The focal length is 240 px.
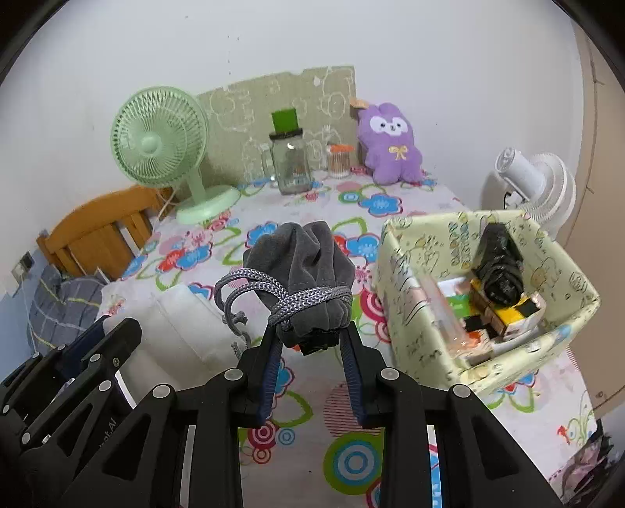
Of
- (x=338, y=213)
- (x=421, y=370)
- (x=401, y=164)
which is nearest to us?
(x=421, y=370)

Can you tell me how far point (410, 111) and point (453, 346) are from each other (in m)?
0.610

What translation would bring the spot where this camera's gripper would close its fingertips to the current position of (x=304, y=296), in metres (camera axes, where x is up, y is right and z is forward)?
(0.025, -0.004, -0.032)

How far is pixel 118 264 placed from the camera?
744mm

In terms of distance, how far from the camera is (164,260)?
405 millimetres

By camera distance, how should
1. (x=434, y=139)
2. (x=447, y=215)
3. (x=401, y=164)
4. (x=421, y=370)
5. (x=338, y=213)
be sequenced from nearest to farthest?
(x=421, y=370), (x=447, y=215), (x=338, y=213), (x=401, y=164), (x=434, y=139)

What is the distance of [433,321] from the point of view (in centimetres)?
12.5

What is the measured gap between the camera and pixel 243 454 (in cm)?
15.7

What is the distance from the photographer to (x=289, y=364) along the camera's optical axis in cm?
22.4

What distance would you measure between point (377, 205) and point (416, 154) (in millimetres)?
189

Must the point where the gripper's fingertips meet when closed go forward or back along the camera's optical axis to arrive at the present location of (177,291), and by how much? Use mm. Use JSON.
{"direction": "forward", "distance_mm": 26}

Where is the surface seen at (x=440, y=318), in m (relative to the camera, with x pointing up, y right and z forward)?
(-0.041, 0.106, 0.173)

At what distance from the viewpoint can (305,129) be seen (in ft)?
1.779

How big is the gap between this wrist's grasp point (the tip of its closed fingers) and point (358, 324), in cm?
13.0

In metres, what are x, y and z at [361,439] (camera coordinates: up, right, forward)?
(-0.141, 0.042, 0.158)

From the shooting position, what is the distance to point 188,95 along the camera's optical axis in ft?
1.002

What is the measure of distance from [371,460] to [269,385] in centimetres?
14.4

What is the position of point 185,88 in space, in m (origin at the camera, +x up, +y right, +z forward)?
(0.462, -0.323, 0.429)

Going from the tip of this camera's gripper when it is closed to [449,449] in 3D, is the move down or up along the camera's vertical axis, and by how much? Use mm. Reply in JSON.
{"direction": "down", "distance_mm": 18}

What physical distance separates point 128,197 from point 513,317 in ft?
2.943

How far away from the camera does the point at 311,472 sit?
0.142 metres

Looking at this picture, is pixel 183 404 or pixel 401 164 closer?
pixel 183 404

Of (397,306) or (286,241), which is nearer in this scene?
(286,241)

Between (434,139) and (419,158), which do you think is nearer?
(419,158)

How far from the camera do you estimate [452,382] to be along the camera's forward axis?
0.095 metres

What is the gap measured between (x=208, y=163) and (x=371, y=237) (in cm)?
50.4

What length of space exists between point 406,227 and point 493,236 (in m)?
0.095
